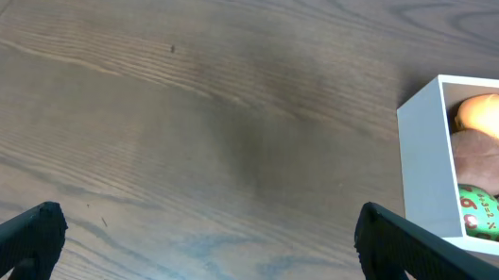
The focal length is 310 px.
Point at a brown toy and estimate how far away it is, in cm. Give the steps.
Pixel: (478, 150)
Edge pixels: (477, 131), (477, 186)
Span in pixels = 186 - 131 = 55 px
Actual span ≈ 6.5 cm
Depth = focal length · actual span / span in pixels = 310 · 6.5 / 55 = 36.6 cm
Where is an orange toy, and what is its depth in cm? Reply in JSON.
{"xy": [480, 116], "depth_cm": 36.9}
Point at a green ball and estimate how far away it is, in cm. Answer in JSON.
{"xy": [482, 209], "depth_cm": 31.8}
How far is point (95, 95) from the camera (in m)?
0.506
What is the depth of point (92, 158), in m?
0.462
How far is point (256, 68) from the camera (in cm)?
50.4
